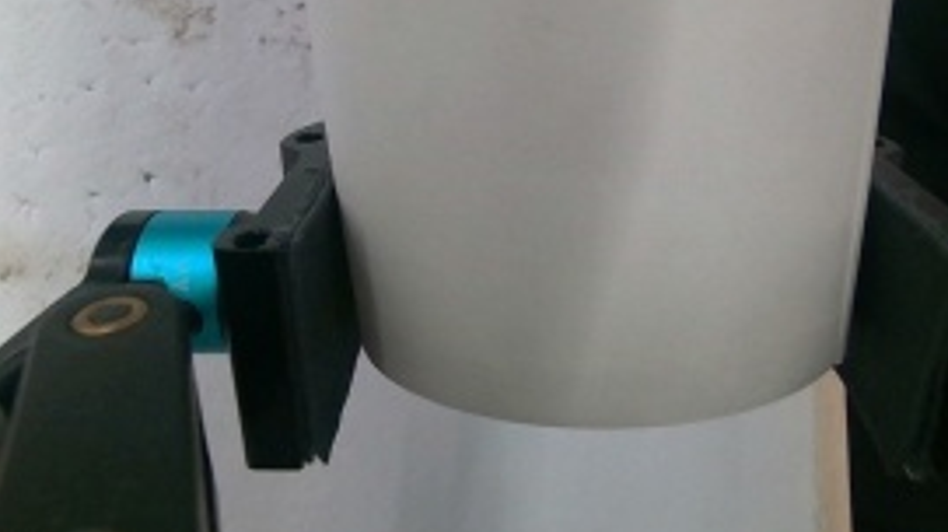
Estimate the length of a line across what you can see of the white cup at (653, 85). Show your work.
Actual span ~ 5.5 cm
Endpoints: (320, 85), (876, 85)
Apparent span = 876 - 320 = 556 px
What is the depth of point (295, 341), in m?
0.074
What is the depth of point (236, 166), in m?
0.195
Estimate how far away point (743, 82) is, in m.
0.066
